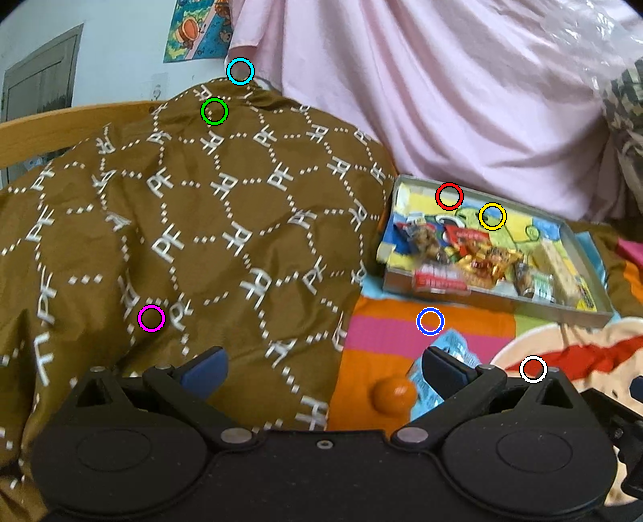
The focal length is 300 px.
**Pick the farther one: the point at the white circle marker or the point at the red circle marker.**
point at the red circle marker

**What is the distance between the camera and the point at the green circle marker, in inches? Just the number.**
13.2

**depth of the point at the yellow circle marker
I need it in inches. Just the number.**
18.3

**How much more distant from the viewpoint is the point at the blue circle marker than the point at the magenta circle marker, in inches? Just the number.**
4.5

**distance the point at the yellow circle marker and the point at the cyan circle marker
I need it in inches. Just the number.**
23.4

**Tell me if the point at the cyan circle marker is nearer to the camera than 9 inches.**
no

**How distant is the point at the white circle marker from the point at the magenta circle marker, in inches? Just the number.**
15.3

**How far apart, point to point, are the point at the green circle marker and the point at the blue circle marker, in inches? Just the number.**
14.7

